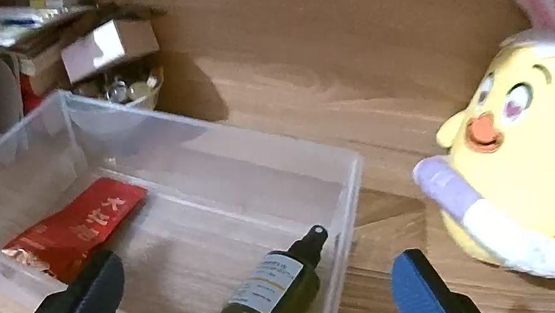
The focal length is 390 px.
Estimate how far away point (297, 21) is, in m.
0.344
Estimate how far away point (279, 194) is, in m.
0.299
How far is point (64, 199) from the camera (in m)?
0.316
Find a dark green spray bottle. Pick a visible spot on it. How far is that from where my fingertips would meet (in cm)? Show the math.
Where the fingertips would meet: pixel (258, 261), depth ≈ 12.9 cm
Dark green spray bottle: pixel (263, 312), depth ≈ 20.0 cm
Forward = object depth - fingertip depth = 20.0 - 12.9 = 7.1 cm
Right of the fingertips ≈ 0.4 cm
Down from the fingertips ≈ 4.9 cm
Total distance = √(forward² + right² + down²) = √(7.1² + 0.4² + 4.9²) = 8.6 cm
